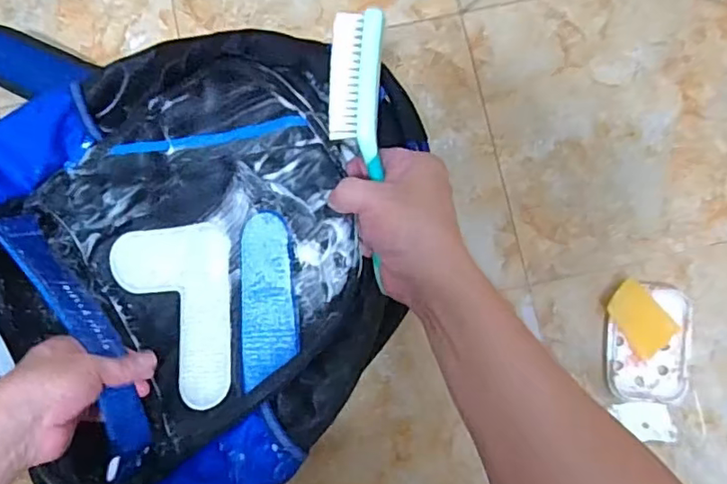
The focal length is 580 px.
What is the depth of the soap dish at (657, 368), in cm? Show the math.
Endpoints: (649, 283), (649, 402)
Real size ~ 11.7 cm
Apparent size = 402 - 283 = 119 px
Distance = focal length * real size / apparent size = 580 * 11.7 / 119 = 57.0 cm
